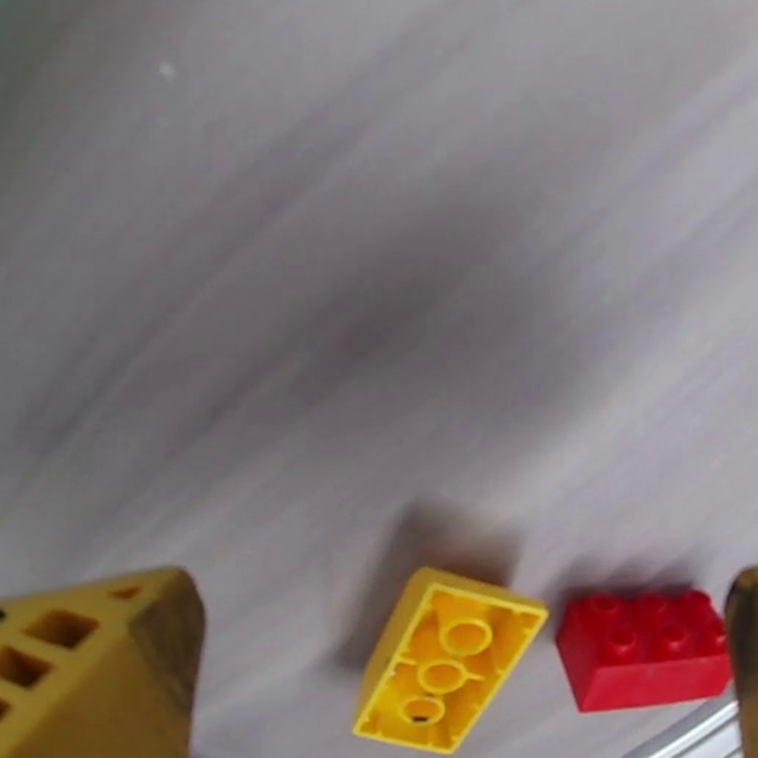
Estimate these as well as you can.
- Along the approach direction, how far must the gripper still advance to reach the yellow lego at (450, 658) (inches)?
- Moving straight along its axis, the tool tip reaches the level of the yellow lego at (450, 658) after 1 inch.
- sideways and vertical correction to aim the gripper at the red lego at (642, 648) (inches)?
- Aligning the claw with the red lego at (642, 648) in the gripper's frame takes 2 inches right and 2 inches down.
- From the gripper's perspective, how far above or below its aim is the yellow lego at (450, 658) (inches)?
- The vertical component of the yellow lego at (450, 658)'s offset from the gripper axis, in the wrist image, is 2 inches down.
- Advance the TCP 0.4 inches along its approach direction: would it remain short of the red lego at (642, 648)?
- yes
